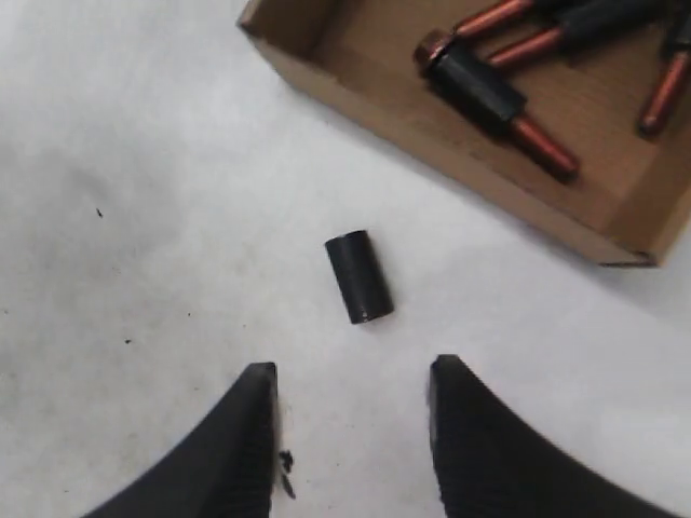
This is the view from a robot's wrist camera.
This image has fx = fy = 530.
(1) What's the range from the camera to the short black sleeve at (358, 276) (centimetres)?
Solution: The short black sleeve at (358, 276) sits about 19.9 cm away.
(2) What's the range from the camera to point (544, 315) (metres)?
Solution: It's roughly 0.195 m from the lens.
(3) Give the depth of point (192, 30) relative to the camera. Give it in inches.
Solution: Close to 8.5 in.
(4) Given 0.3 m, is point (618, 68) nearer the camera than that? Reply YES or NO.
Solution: YES
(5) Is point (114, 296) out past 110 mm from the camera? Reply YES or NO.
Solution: YES
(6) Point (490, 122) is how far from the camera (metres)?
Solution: I'd say 0.198 m.
